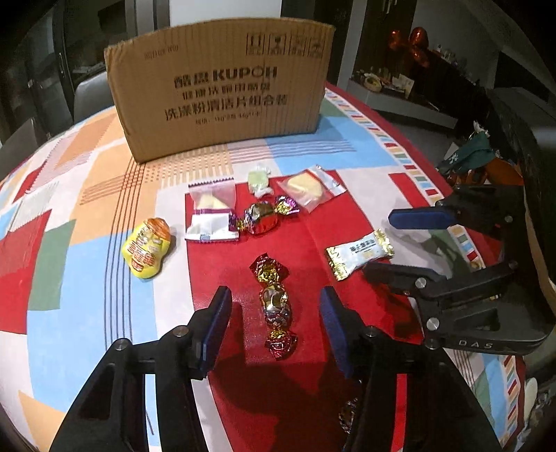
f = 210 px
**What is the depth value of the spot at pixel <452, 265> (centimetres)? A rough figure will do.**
16 centimetres

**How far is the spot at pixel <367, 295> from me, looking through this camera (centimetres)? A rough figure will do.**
14 centimetres

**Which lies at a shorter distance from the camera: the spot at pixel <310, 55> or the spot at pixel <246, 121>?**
the spot at pixel <310, 55>

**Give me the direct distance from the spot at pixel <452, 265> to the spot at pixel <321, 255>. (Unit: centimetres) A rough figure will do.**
15 centimetres

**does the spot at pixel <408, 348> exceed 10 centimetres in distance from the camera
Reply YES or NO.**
NO

